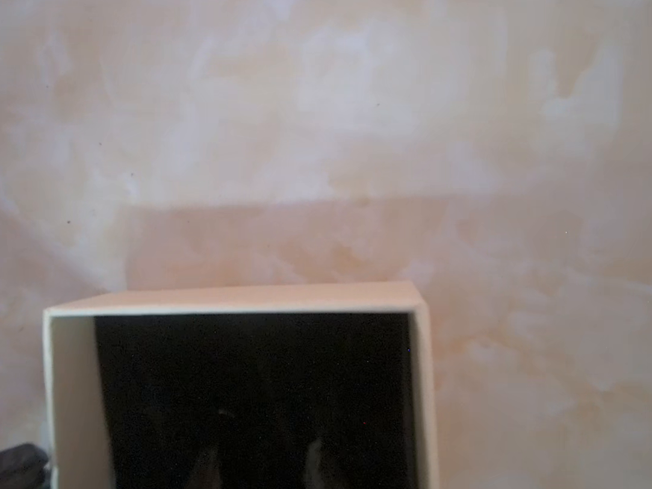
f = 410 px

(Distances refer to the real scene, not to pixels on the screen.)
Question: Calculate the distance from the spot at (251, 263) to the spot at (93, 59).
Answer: 80 mm

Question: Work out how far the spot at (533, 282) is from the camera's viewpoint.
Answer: 107 mm

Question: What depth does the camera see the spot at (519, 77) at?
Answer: 107 mm

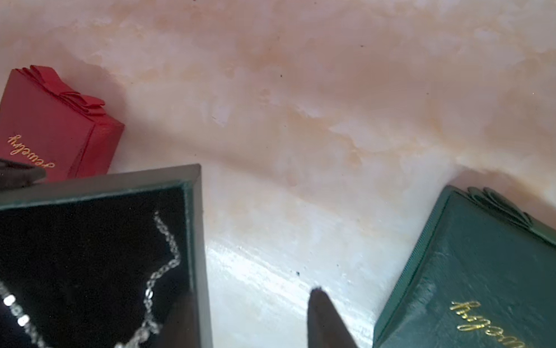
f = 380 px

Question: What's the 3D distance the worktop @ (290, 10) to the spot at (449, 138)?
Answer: 109 mm

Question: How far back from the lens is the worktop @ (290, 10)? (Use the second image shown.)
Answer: 215 mm

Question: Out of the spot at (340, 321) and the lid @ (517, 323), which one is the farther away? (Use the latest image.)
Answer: the lid @ (517, 323)

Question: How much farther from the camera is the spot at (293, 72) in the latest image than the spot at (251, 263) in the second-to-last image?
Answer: 105 mm

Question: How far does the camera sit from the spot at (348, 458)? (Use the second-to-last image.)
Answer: 107 mm

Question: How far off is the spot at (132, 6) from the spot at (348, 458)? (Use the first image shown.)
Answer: 137 mm

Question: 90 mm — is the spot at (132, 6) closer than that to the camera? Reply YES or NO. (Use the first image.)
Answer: NO

